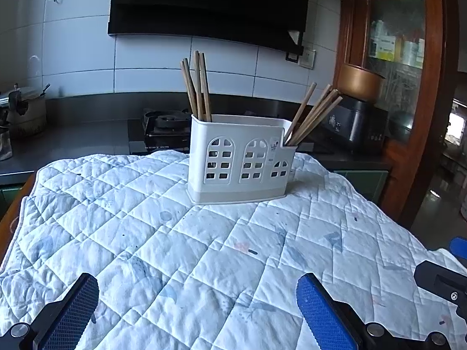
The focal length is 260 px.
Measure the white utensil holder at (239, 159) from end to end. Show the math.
Actual span ≈ 15.7 cm
Endpoints: (240, 202), (244, 115)
Span in the image = √((244 − 240)² + (202 − 115)²) = 87 px
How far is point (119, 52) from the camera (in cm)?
91.0
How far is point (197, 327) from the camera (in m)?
0.233
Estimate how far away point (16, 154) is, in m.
0.659
